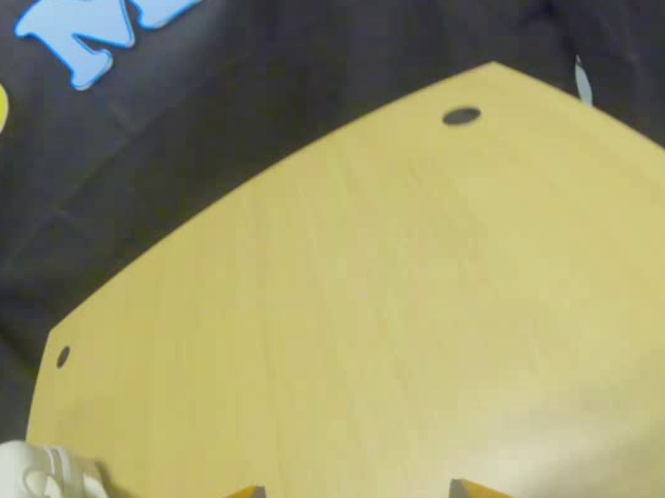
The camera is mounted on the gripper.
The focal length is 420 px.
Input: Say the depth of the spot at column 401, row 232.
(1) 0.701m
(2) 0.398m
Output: 2
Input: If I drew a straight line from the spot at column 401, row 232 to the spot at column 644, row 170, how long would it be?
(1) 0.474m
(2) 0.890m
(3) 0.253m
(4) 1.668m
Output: 3
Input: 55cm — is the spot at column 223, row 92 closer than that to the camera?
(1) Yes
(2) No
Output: 2
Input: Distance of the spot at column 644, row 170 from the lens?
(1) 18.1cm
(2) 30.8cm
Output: 2
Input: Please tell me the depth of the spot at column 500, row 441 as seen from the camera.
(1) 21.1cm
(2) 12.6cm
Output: 1
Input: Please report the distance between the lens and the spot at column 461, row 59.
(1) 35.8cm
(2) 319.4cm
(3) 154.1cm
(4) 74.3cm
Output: 4
